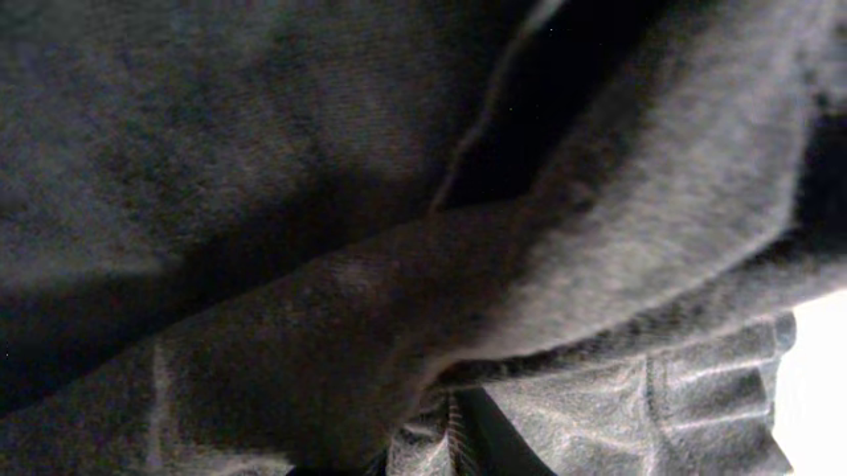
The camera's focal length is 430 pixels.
To land the fingertips on the grey garment at (183, 165), translate the gripper thirty-eight millimetres to the left, fifty-three millimetres up and five millimetres back.
